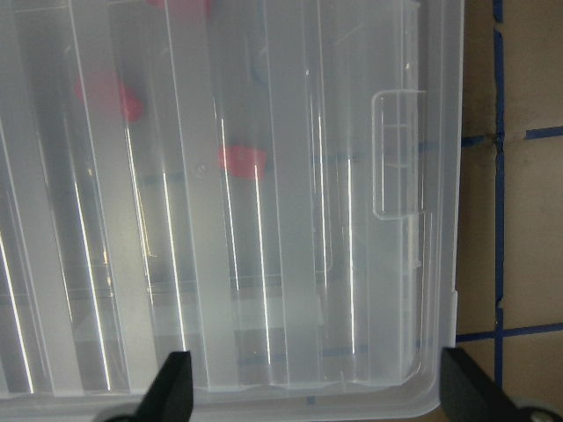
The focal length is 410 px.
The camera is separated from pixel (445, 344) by 30cm.
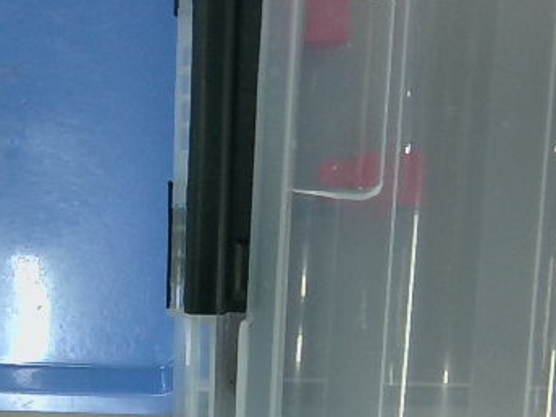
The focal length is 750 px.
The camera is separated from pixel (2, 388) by 44cm.
